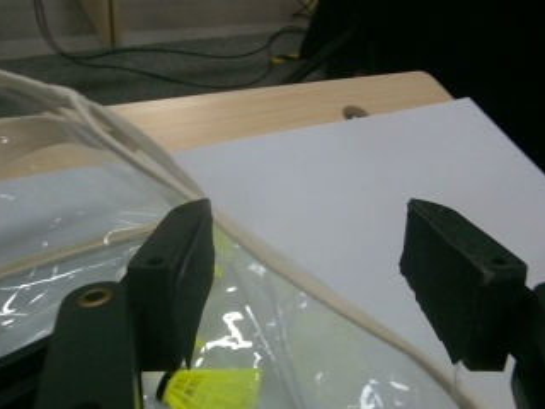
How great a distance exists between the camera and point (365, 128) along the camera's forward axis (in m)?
0.525

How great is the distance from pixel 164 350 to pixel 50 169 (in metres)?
0.341

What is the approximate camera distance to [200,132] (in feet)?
1.506

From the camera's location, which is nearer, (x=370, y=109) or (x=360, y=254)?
(x=360, y=254)

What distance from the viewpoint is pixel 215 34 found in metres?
1.717

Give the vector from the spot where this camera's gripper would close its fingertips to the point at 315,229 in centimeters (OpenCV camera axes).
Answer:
(3.6, 2.0, 28.5)

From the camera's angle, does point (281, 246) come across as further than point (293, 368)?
Yes

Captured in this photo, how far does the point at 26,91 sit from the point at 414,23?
1.482 metres

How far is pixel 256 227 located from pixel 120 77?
49.65 inches

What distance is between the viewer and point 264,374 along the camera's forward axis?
0.974ft

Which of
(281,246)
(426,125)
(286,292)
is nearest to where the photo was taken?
(286,292)

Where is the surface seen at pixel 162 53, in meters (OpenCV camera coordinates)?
(-0.458, -0.629, 1.531)

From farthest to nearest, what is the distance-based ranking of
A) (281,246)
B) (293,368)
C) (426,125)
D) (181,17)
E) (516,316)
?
1. (181,17)
2. (426,125)
3. (281,246)
4. (293,368)
5. (516,316)

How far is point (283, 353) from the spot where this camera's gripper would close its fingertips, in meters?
0.234

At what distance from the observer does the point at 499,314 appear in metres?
0.069

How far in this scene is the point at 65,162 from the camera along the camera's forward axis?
0.353 m

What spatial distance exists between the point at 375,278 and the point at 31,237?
12.66 inches

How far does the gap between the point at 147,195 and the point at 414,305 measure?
0.959 ft

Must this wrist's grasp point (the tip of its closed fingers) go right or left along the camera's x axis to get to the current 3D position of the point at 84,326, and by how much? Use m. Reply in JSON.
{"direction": "left", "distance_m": 0.040}

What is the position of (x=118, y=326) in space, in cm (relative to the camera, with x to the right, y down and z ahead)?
(-2.4, 1.9, 5.6)

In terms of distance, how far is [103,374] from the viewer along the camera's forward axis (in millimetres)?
48

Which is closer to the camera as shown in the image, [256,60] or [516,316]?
[516,316]

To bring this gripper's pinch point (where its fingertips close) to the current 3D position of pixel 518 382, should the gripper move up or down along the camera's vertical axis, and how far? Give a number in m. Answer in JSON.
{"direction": "down", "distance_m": 0.026}

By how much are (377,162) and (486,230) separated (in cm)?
16.6

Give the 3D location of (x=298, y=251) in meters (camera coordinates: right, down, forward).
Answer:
(0.027, 0.048, 0.376)

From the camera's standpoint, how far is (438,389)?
0.337 meters

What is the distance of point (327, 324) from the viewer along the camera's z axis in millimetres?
341
